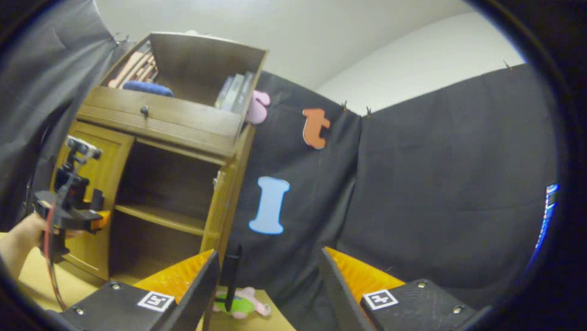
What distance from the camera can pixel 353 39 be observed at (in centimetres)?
147.3

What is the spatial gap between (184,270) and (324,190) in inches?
38.11

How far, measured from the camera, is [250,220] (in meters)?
0.87

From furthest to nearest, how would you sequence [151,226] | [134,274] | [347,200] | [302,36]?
1. [302,36]
2. [347,200]
3. [151,226]
4. [134,274]

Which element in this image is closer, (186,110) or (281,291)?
(186,110)

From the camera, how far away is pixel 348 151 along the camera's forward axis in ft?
3.79

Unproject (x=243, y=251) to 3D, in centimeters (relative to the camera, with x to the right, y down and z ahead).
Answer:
(-23.0, 46.6, 82.4)

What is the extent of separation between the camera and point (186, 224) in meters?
0.48

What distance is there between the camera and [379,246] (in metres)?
0.78

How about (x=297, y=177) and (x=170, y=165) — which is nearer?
(x=170, y=165)

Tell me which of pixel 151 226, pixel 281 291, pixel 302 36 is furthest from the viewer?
pixel 302 36

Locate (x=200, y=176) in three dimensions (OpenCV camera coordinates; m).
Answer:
(-0.391, 0.049, 0.745)

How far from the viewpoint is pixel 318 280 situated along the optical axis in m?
0.92

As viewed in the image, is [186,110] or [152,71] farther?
[152,71]

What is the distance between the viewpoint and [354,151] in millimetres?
1182

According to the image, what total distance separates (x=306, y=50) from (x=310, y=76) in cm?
45.2

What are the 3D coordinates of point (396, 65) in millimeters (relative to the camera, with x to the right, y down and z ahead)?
(912, -964, 1275)

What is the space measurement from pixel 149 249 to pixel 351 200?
1.08 meters

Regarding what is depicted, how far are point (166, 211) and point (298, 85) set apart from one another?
110.4 centimetres

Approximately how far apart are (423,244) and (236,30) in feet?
7.20

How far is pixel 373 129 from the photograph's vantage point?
117.8 centimetres

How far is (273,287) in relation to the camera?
826mm

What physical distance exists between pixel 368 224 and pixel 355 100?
118.1 cm
